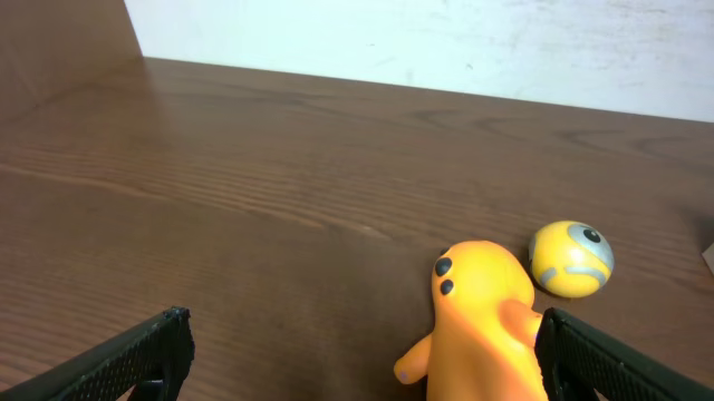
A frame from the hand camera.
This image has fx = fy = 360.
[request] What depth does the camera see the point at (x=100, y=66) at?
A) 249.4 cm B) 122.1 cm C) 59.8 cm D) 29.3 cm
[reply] C) 59.8 cm
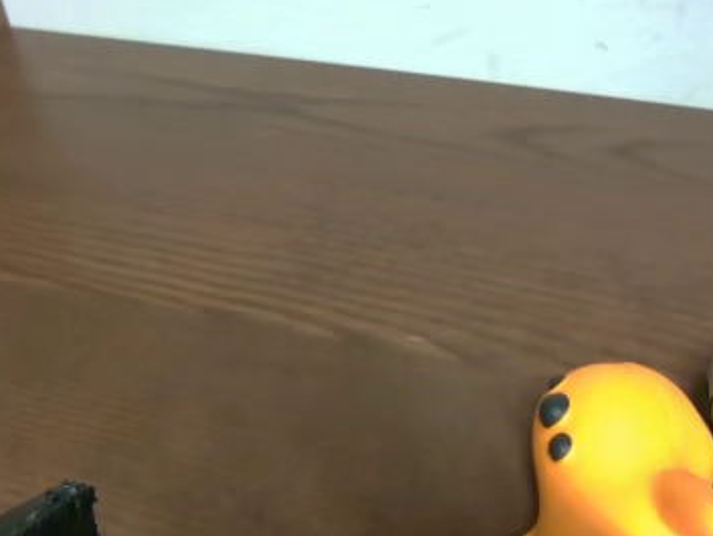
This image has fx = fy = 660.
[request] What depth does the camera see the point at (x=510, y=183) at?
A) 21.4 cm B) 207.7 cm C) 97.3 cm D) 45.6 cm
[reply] D) 45.6 cm
